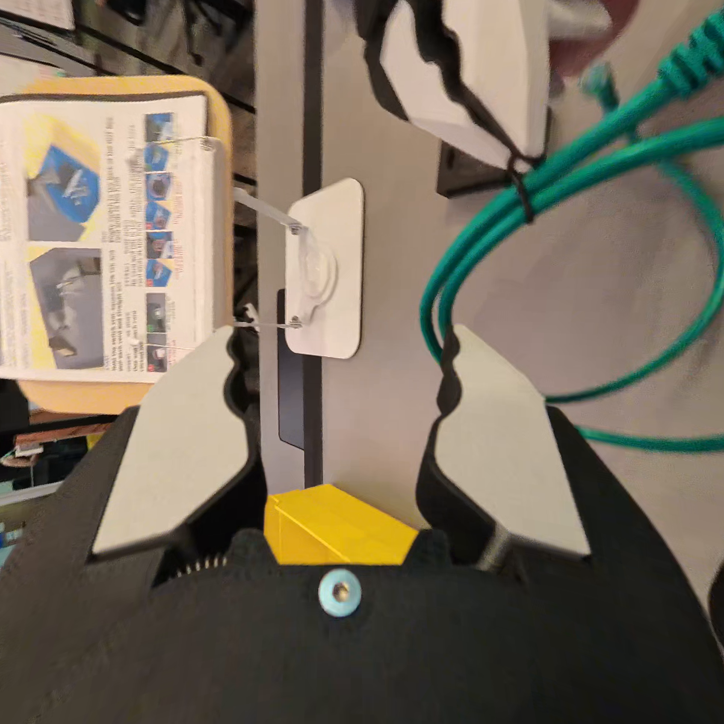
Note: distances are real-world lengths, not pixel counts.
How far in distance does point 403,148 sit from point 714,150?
251 millimetres

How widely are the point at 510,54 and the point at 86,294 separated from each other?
0.411 metres

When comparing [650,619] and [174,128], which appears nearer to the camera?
[650,619]

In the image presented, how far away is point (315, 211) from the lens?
1.552ft

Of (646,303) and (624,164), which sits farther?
(646,303)

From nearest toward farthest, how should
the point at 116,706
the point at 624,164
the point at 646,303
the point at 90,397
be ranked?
the point at 116,706
the point at 624,164
the point at 646,303
the point at 90,397

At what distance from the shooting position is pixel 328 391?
1.590ft

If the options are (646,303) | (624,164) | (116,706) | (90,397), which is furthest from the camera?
(90,397)

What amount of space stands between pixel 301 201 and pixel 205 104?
0.191m

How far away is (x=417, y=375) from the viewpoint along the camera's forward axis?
1.230 feet

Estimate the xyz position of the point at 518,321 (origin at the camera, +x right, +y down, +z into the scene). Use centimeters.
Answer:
(13.0, -3.5, 29.8)

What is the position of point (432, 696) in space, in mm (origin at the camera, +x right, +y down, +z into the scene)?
(8, 39, 42)

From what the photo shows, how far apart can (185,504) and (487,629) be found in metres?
0.053

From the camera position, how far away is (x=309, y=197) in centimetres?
48.1

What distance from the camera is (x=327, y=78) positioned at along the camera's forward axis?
1.467 feet

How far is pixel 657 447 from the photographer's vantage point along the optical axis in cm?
23.3

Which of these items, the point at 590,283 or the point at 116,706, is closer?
the point at 116,706

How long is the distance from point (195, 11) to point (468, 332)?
388.5 centimetres

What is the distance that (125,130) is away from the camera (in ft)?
1.063

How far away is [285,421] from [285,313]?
17.8 centimetres

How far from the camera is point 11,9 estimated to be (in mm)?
975

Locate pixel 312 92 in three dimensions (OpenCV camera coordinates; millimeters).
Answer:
(-72, -380, 470)

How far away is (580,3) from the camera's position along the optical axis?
0.353 feet
